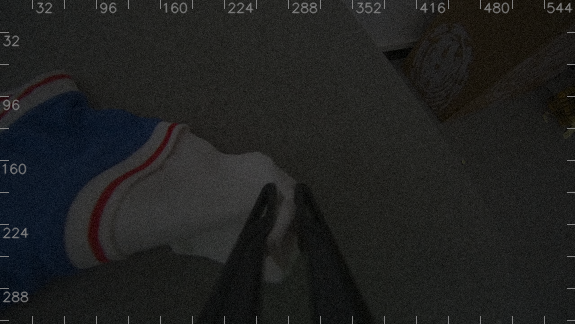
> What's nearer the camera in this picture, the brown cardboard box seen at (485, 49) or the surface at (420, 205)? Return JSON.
{"answer": "surface at (420, 205)"}
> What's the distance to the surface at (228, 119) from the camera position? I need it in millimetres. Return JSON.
{"answer_mm": 161}
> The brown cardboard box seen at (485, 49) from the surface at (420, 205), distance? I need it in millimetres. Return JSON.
{"answer_mm": 564}
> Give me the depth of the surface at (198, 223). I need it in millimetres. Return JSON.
{"answer_mm": 105}
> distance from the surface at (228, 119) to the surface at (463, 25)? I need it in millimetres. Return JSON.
{"answer_mm": 662}
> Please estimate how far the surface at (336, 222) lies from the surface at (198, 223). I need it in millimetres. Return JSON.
{"answer_mm": 86}
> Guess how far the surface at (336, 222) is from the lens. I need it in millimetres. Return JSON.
{"answer_mm": 146}
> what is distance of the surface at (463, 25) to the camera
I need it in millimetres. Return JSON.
{"answer_mm": 514}
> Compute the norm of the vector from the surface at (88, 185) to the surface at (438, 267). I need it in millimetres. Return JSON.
{"answer_mm": 210}
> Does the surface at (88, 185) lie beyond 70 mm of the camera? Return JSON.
{"answer": true}
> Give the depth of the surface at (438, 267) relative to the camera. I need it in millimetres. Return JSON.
{"answer_mm": 149}
